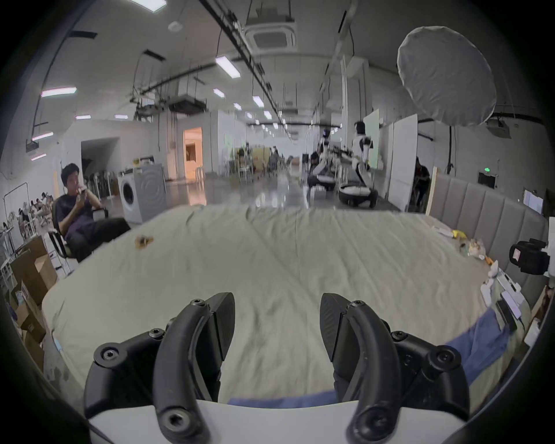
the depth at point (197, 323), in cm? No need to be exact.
6
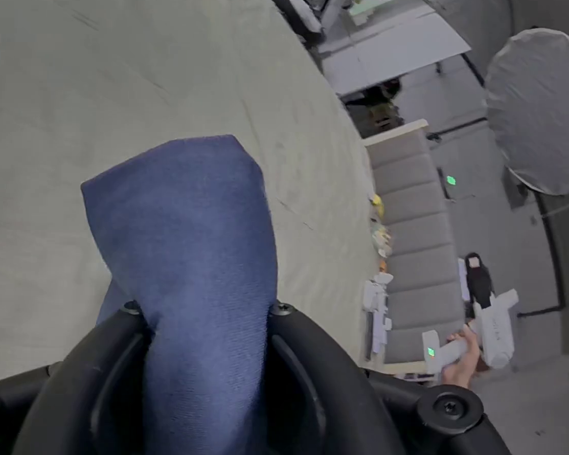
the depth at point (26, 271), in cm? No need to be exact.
13
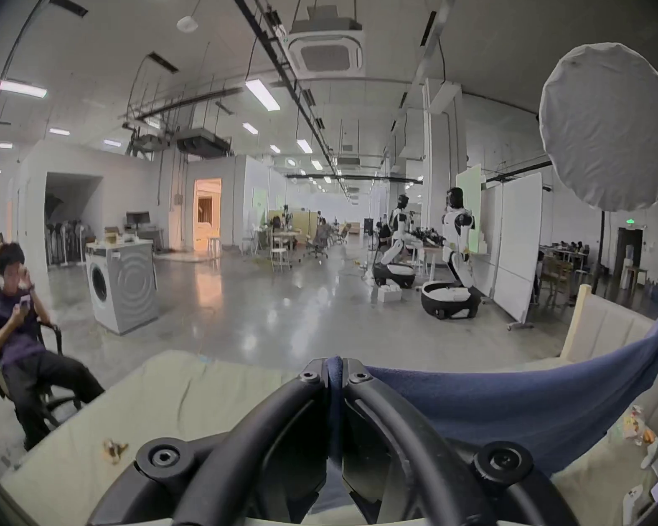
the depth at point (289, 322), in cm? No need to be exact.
253
